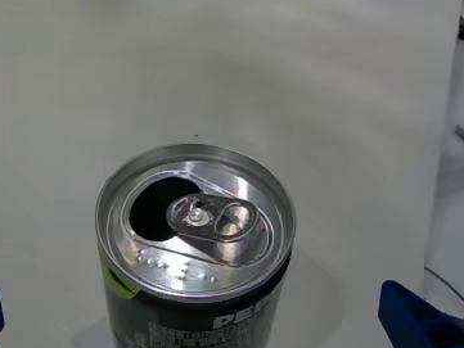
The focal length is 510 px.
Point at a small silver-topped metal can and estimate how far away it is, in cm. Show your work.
Position in the image: (194, 267)
Edge pixels: (106, 298), (281, 285)
Apparent size = sqrt((281 - 106)^2 + (298 - 285)^2) = 175 px
Real size: about 4.6 cm
Distance from the camera = focal length * real size / apparent size = 510 * 4.6 / 175 = 13.4 cm
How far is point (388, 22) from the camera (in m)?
0.421
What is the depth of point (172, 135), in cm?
31.1
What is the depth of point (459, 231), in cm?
126.5
